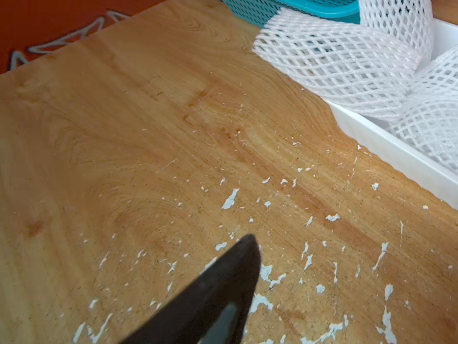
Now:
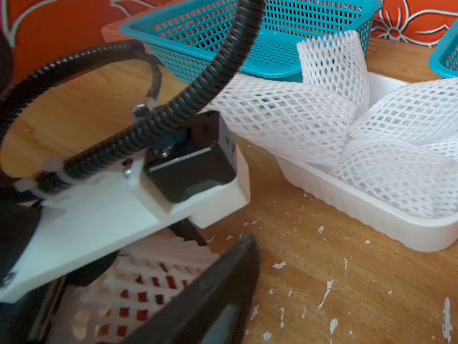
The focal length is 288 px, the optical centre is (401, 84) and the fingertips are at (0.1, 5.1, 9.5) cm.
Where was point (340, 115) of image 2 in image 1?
[404, 66]
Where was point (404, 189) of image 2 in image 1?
out of view
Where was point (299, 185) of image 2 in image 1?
[353, 136]
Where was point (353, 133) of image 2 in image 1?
[414, 86]
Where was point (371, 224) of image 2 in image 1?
[430, 190]
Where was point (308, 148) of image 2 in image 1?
[365, 100]
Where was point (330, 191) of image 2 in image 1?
[387, 148]
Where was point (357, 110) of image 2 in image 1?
[421, 61]
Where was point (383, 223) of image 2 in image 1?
[444, 191]
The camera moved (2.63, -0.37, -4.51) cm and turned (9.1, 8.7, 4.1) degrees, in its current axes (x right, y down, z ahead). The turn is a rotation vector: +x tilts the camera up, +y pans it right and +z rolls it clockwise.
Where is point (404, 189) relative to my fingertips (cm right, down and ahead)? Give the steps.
Same point in image 1: out of view, so can't triangulate
Depth ≈ 25.5 cm
Right of the camera ≈ 0.3 cm
Down from the camera ≈ 8.7 cm
Offset = (right, down, depth) − fingertips = (0.3, 8.7, 25.5) − (0.1, 5.1, 9.5) = (0.2, 3.6, 16.0) cm
Would the fingertips close on that exact spot? no
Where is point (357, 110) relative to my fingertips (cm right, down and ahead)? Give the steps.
Same point in image 1: (421, 61)
Lens distortion: small
With the camera's turn undone = (421, 61) rotated by (-9.1, -8.7, -4.1) degrees = (377, 107)
Disparity in x = 377 − 357 = 20 px
Pixels from centre = 377 − 401 = -24 px
Depth = (focal length × move right − pixels from centre × move ahead) ÷ disparity = (288 × 2.63 − (-24) × (-4.51)) ÷ 20 = (757.44 − 108.24) ÷ 20 = 649.2 ÷ 20 = 32.5 cm
Right of the camera ≈ -5.0 cm
Down from the camera ≈ 2.7 cm
Offset = (right, down, depth) − fingertips = (-5.0, 2.7, 32.5) − (0.1, 5.1, 9.5) = (-5.1, -2.4, 23.0) cm
Would the fingertips close on that exact spot? no
